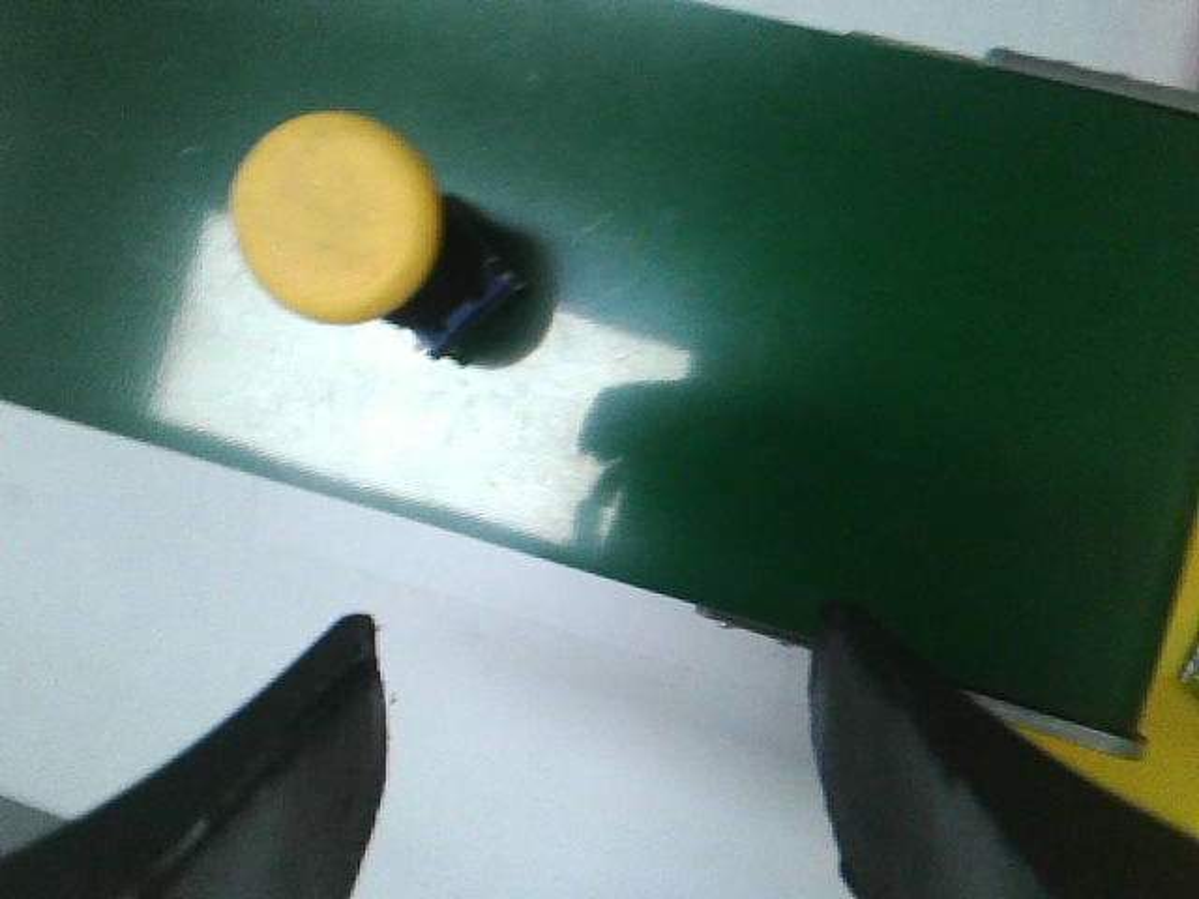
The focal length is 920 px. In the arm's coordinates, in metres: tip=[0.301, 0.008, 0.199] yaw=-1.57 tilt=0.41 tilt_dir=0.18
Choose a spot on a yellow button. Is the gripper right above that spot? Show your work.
Yellow button: at (334, 201)
Spot straight below the gripper: (648, 572)
Error right in the picture: about -0.032 m
Error up in the picture: about 0.060 m
Picture right, in the arm's axes = (cos(yaw), sin(yaw)) = (cos(-1.57), sin(-1.57)) = (0.001, -1.000)
Picture up, in the arm's axes = (-sin(yaw), cos(yaw)) = (1.000, 0.001)
Move = error right * picture right + error up * picture up = -0.032 * (0.001, -1.000) + 0.060 * (1.000, 0.001) = (0.060, 0.032) m
New position = tip + move = (0.301, 0.008) + (0.060, 0.032) = (0.361, 0.040) m
Distance to move = sqrt(0.060^2 + 0.032^2) = 0.068 m
Lined up (within 0.02 m)? 0.068 >= 0.02, so no
